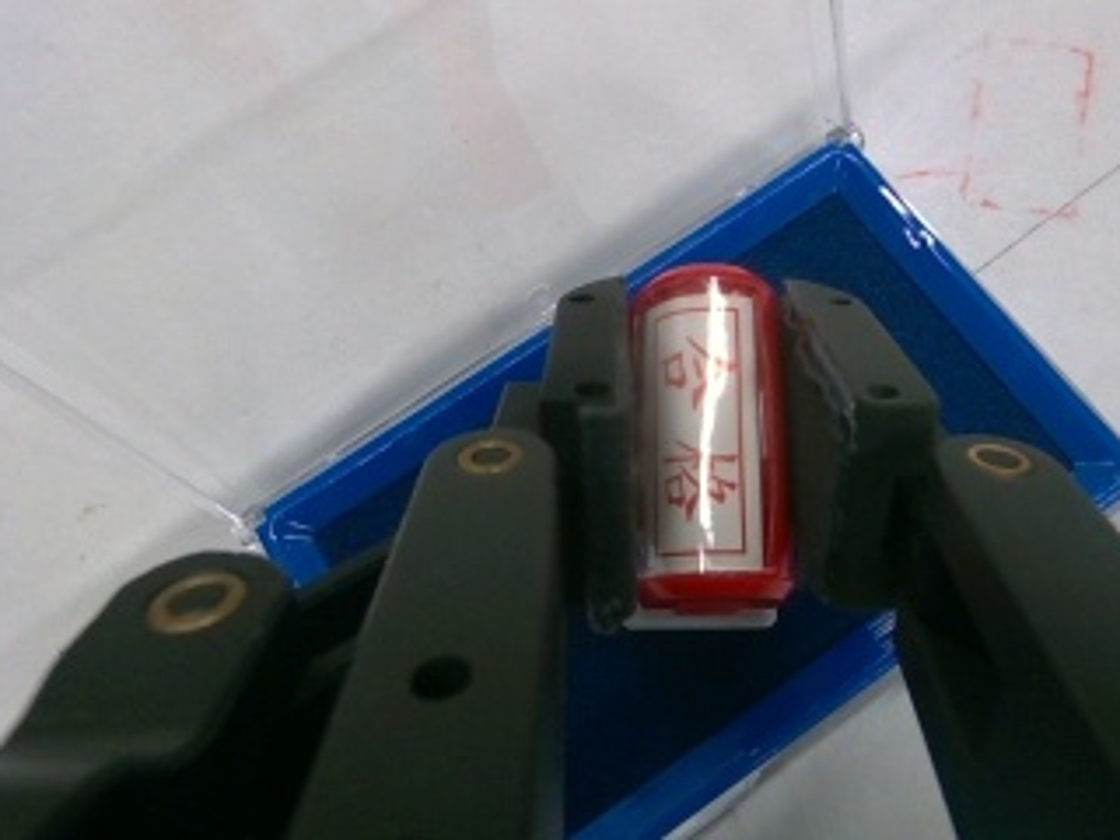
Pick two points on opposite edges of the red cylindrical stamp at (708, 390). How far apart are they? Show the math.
Physical size ≈ 4.8 cm
Endpoints: (704, 266), (717, 613)
Size in pixels = √((717 - 704)² + (613 - 266)²) = 347 px
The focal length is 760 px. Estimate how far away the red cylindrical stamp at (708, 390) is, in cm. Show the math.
Depth = focal length × physical size / size in pixels = 760 × 4.8 / 347 = 10.5 cm
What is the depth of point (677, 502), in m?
0.10
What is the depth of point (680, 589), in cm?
9.9
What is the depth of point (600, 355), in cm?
9.4
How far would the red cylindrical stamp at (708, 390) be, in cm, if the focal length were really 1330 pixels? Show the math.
Depth = focal length × physical size / size in pixels = 1330 × 4.8 / 347 = 18.4 cm
